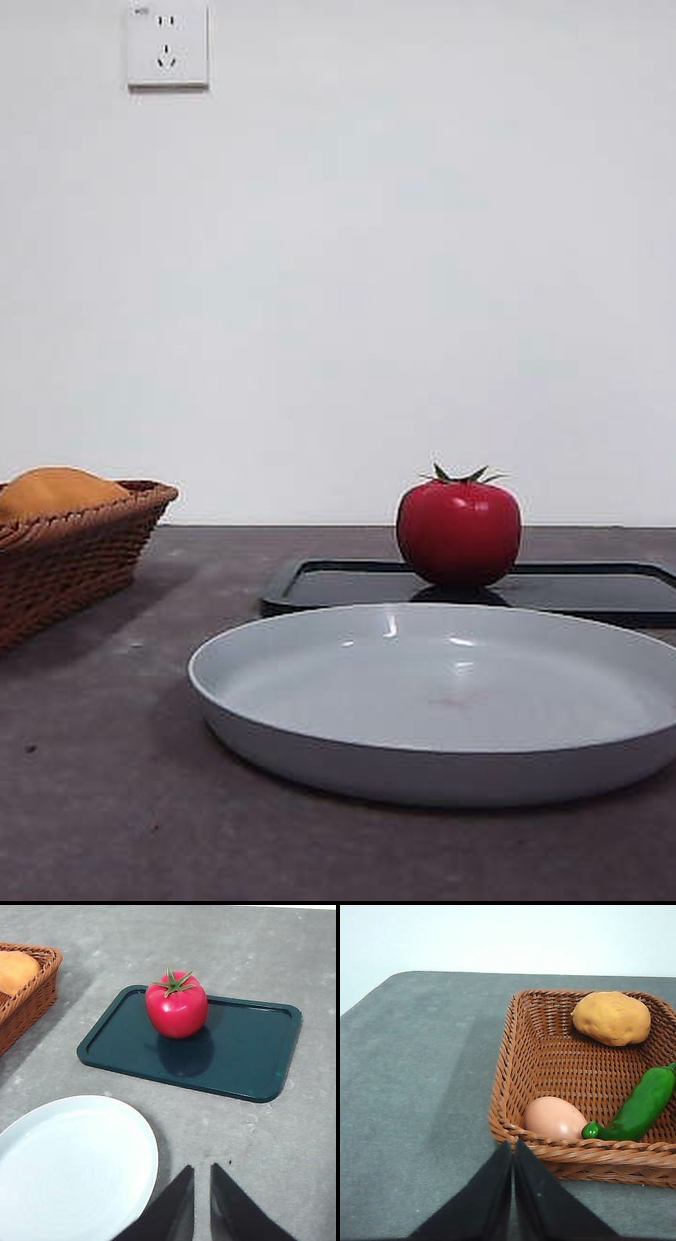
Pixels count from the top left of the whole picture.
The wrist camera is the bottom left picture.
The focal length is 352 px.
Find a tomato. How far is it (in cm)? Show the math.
Position in the image: (177, 1004)
Edges: (158, 981), (197, 1030)
Apparent size = √((197 - 158)² + (1030 - 981)²) = 63 px
Real size ≈ 7.7 cm
Depth = focal length × real size / apparent size = 352 × 7.7 / 63 = 43.0 cm
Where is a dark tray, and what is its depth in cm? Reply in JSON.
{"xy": [242, 1061], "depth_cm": 42.0}
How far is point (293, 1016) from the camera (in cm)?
45.4
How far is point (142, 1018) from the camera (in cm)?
48.9
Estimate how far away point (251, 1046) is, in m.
0.434
